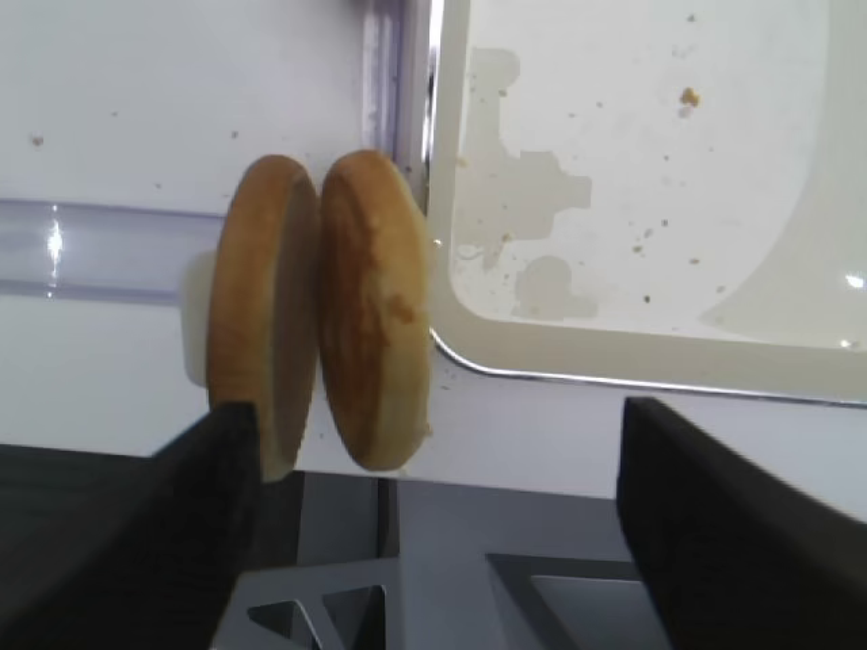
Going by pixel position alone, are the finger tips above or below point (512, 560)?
above
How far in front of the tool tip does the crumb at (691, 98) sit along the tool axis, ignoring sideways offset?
11.6 cm
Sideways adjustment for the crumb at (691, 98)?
8.1 cm to the right
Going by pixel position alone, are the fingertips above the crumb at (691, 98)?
no
